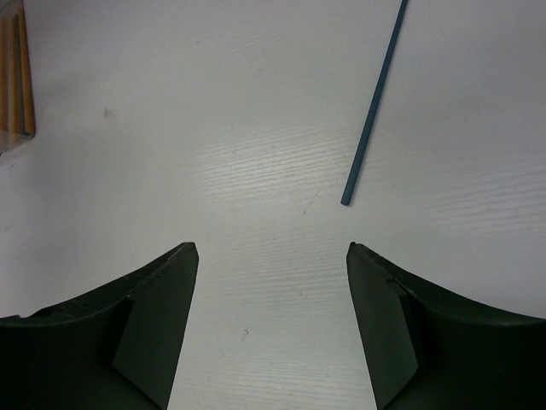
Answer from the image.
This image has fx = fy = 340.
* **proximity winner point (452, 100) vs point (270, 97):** point (452, 100)
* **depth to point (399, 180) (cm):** 25.6
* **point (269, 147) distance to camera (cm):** 30.4
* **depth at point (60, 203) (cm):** 41.8
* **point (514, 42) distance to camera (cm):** 23.1
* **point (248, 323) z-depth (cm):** 30.1
